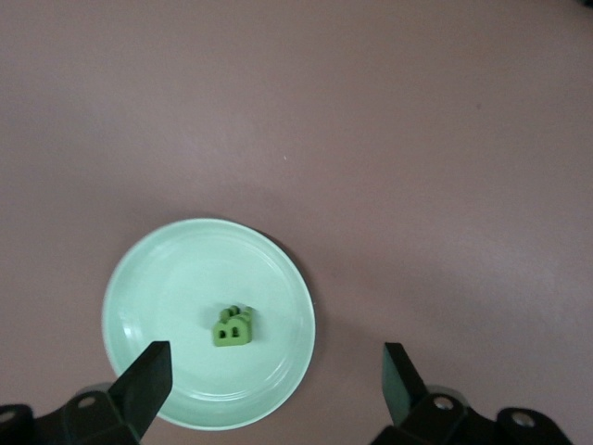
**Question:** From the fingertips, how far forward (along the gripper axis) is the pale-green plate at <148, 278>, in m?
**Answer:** 0.188

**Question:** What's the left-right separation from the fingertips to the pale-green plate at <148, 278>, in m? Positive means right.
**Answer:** -0.138

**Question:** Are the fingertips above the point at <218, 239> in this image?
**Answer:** no

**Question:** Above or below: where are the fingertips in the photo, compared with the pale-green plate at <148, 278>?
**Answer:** below

